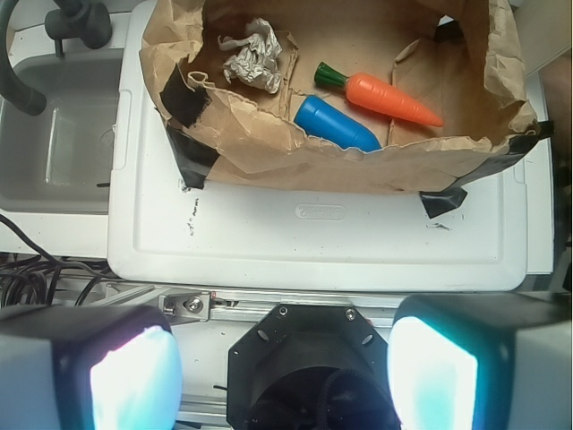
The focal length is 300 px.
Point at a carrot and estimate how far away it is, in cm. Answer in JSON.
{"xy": [371, 93], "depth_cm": 26.4}
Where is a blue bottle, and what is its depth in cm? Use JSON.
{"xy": [323, 121], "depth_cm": 25.9}
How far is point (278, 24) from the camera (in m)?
0.29
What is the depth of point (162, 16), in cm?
18.6
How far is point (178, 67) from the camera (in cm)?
15.4
